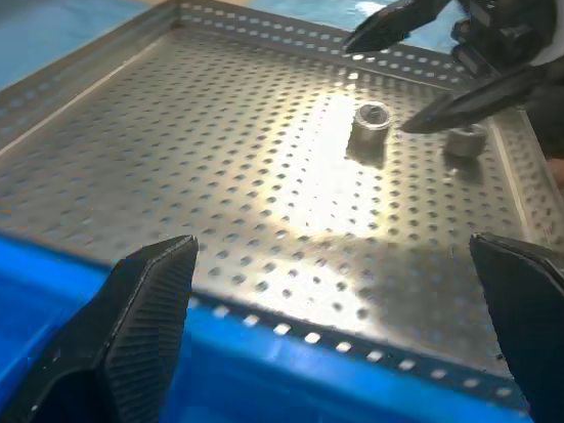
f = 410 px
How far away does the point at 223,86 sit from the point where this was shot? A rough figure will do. Its depth is about 427 millimeters.
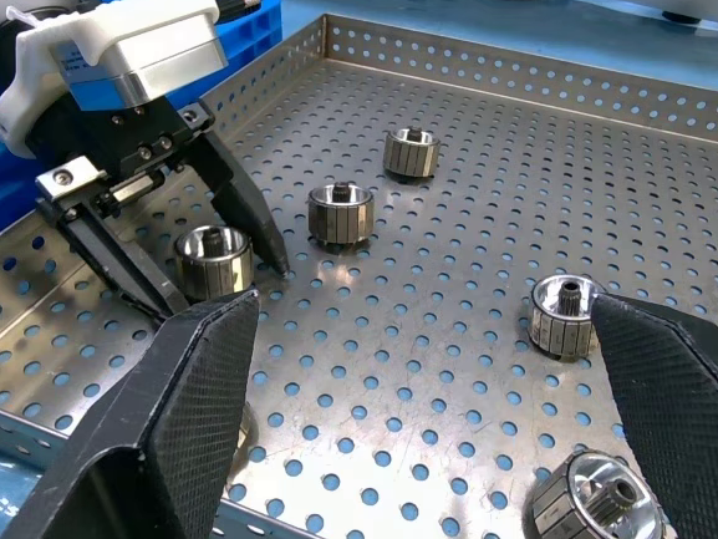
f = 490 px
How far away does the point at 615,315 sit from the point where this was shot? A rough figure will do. Its depth is about 93 millimeters.
